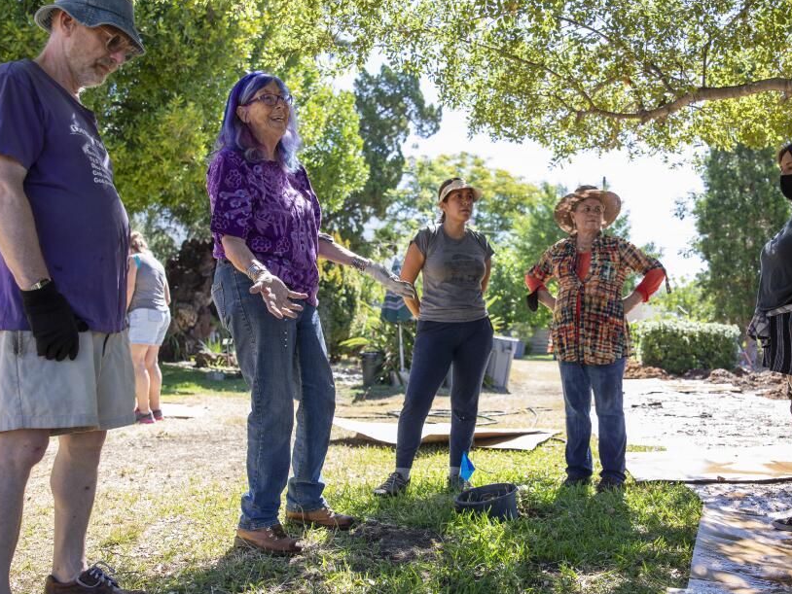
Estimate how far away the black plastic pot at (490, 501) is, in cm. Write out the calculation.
Opposite edges: (454, 505), (516, 500)
Actual span ~ 32.2 cm
Apparent span = sqrt((516 - 454)**2 + (505 - 500)**2) = 62 px
Focal length ~ 820 px
Distance = focal length * actual span / apparent span = 820 * 32.2 / 62 = 425.9 cm
